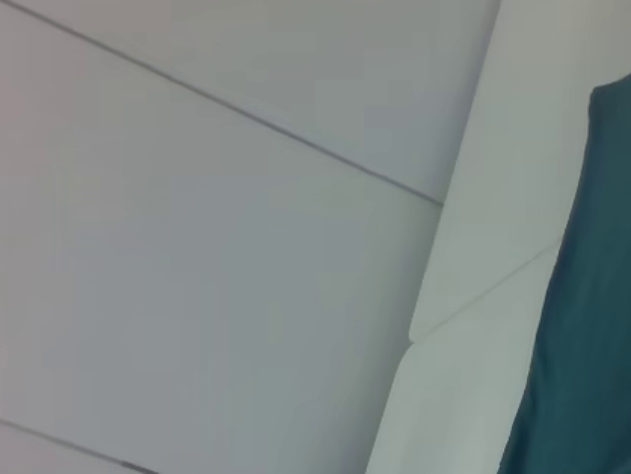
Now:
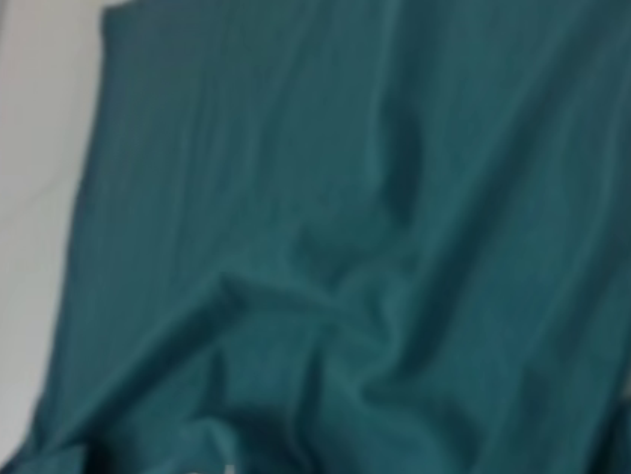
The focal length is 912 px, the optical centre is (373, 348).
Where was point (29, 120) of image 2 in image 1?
[492, 210]
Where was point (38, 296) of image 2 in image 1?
[495, 386]
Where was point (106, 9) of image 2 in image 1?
[597, 90]
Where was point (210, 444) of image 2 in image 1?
out of view
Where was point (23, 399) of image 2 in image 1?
out of view
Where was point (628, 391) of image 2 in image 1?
out of view
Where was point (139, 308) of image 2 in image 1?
out of view
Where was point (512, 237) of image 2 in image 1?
out of view
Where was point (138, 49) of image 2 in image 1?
out of view
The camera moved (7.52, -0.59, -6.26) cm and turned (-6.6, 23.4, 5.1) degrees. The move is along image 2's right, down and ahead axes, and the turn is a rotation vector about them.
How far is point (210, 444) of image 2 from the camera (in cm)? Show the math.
Match in image 1: out of view, so can't triangulate
Depth: about 40.8 cm
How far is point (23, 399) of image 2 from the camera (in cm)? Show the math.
Match in image 1: out of view, so can't triangulate
Depth: about 69.7 cm
